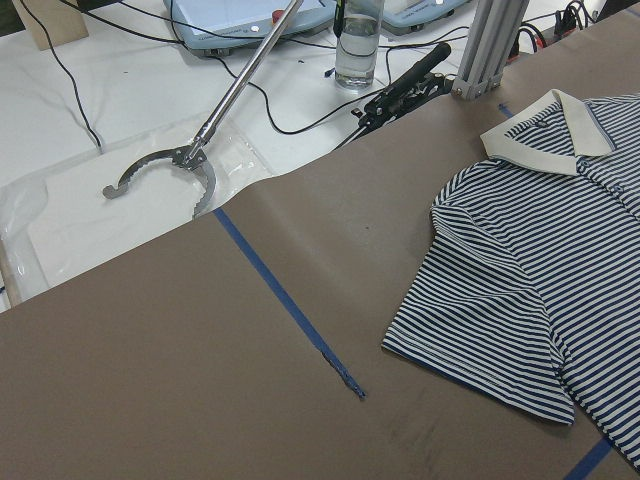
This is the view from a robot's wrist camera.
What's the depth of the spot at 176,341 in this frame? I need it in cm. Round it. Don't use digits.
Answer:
forty-two centimetres
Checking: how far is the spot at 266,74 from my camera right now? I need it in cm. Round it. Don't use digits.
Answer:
eighty-four centimetres
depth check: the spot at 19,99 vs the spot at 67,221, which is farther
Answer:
the spot at 19,99
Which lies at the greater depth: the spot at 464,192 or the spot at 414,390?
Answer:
the spot at 464,192
